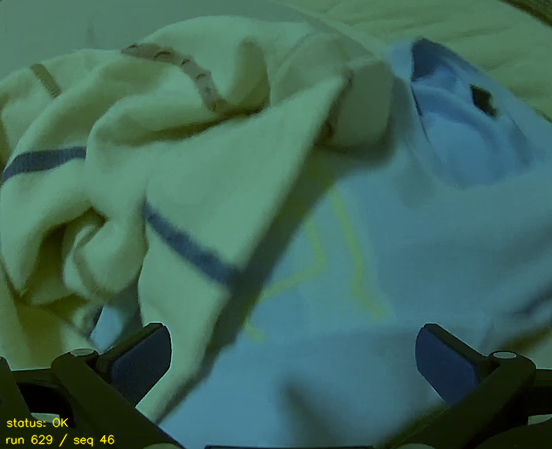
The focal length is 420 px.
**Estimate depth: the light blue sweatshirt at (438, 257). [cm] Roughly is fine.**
23 cm.

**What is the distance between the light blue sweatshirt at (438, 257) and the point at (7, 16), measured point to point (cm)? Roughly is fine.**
106 cm.

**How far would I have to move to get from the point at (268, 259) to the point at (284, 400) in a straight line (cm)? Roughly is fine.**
8 cm.

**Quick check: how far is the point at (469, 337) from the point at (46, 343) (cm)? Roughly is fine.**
35 cm.

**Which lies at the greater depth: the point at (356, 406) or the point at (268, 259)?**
The point at (268, 259).

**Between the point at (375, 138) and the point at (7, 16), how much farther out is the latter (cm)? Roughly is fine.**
48 cm.

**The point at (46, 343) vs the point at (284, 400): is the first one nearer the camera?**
No.

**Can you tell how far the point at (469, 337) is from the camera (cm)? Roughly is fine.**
22 cm.

